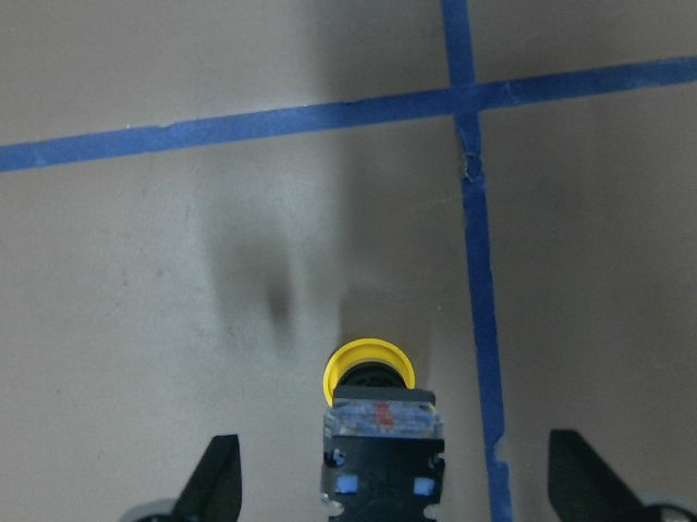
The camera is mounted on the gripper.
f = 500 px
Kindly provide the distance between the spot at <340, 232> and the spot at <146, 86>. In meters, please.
0.094
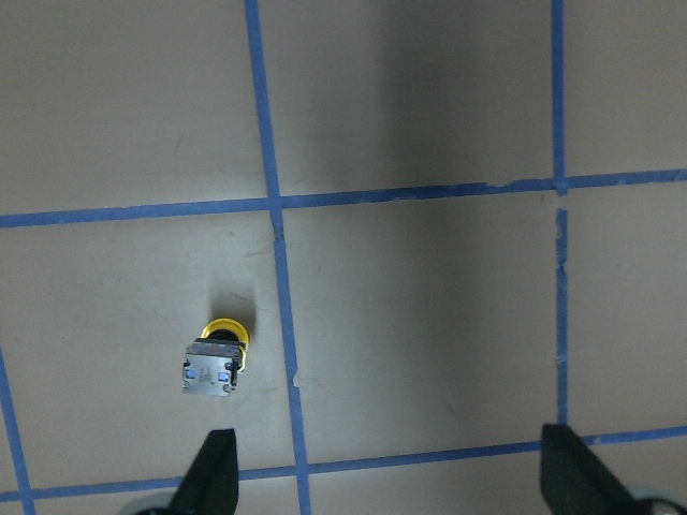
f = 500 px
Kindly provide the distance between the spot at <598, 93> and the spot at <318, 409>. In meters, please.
0.356
